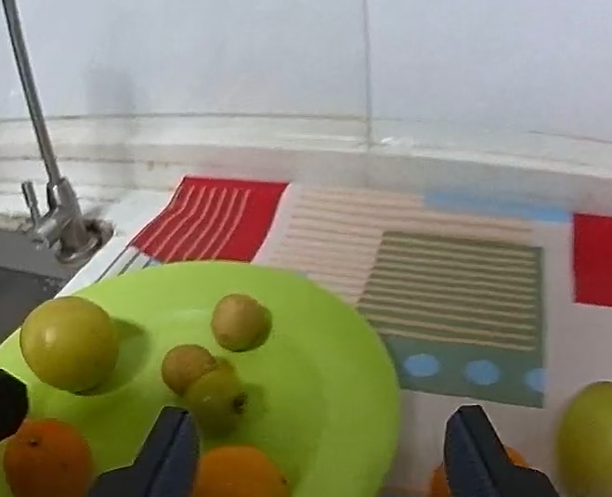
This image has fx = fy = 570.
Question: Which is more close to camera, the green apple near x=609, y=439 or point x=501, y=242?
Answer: The green apple near x=609, y=439

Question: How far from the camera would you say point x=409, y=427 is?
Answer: 25.4 cm

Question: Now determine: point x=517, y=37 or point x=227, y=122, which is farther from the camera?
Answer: Point x=227, y=122

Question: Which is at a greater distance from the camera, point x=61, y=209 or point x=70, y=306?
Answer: Point x=61, y=209

